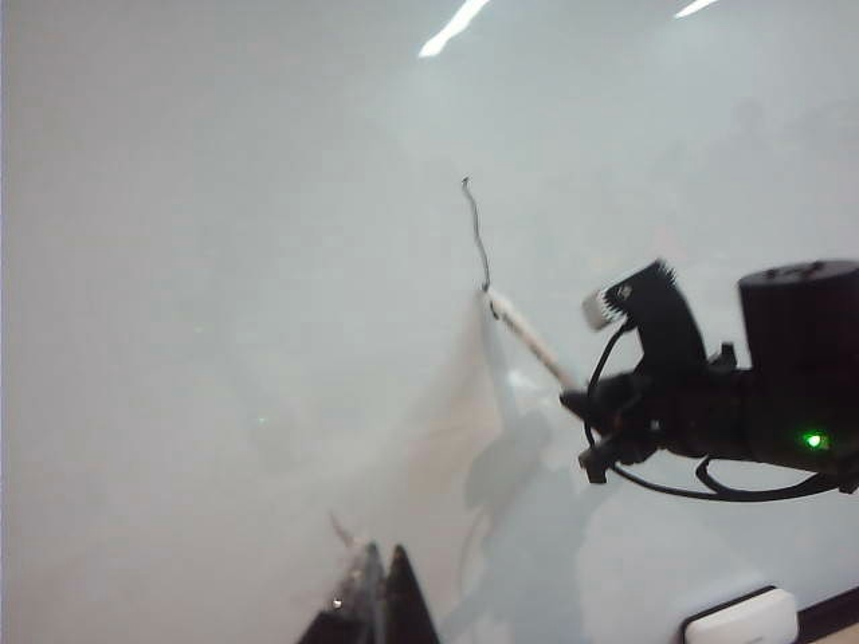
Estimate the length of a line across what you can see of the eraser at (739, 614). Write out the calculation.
Physical size ≈ 11.4 cm
Endpoints: (693, 614), (797, 614)
Size in pixels = 797 - 693 = 104 px
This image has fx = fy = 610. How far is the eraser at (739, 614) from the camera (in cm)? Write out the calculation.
Depth = focal length × physical size / size in pixels = 610 × 11.4 / 104 = 66.9 cm
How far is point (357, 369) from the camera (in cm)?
52.1
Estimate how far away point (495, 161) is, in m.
0.529
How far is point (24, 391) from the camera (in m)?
0.458
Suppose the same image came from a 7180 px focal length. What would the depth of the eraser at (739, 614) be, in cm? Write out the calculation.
Depth = focal length × physical size / size in pixels = 7180 × 11.4 / 104 = 787.0 cm
